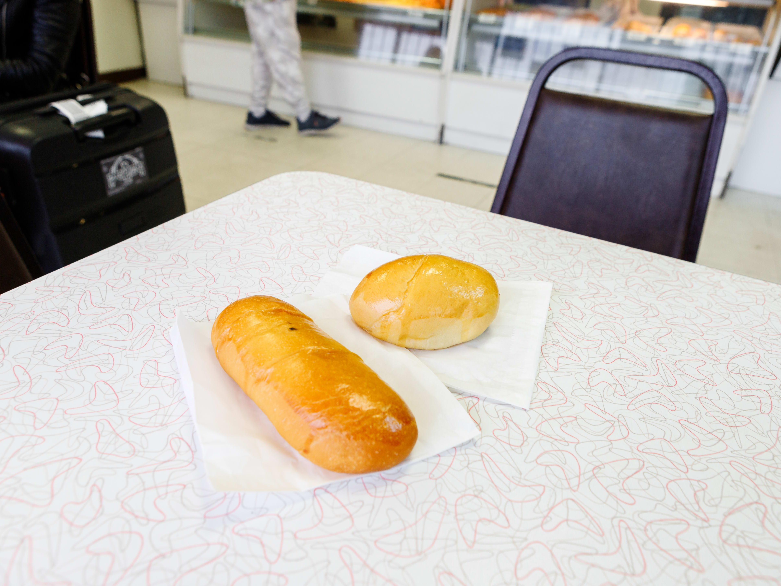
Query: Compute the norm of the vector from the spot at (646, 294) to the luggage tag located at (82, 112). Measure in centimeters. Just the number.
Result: 95.5
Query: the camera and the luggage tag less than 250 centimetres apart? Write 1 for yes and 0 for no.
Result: 1
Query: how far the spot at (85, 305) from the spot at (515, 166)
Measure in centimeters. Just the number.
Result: 64.5
